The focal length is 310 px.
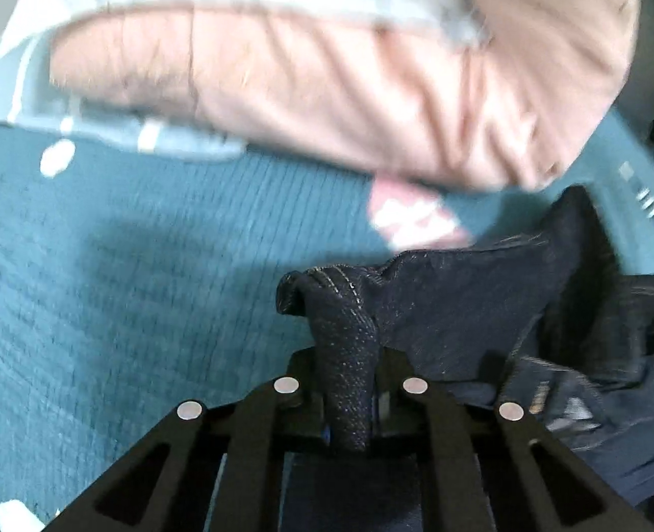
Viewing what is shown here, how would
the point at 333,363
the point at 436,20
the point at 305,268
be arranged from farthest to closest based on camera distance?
the point at 305,268 → the point at 436,20 → the point at 333,363

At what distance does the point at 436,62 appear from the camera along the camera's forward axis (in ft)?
0.419

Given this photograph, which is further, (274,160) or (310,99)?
(274,160)

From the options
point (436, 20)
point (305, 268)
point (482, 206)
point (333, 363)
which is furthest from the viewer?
point (482, 206)

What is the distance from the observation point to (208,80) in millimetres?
134

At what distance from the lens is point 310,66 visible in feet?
0.429

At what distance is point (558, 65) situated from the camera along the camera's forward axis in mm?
107

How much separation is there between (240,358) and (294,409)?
98mm

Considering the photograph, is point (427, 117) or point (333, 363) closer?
point (333, 363)

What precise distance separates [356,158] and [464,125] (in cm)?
6.3

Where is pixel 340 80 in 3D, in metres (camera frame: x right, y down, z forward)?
(0.005, -0.090, 0.134)

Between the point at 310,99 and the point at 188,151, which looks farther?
the point at 188,151

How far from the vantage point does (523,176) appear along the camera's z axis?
0.151m

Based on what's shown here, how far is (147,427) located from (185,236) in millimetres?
119

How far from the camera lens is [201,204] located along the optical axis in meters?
0.192

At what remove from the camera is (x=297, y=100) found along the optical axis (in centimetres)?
14.3

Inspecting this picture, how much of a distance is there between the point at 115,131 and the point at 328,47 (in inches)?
6.97

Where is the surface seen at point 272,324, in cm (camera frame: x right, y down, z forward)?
(-3.1, 3.3, 17.4)

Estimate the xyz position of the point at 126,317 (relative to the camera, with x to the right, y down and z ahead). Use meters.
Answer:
(-0.121, 0.032, 0.159)

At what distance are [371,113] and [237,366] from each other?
0.495ft

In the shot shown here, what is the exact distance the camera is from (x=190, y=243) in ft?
0.598

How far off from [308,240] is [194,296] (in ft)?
0.256

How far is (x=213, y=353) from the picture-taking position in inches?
6.39
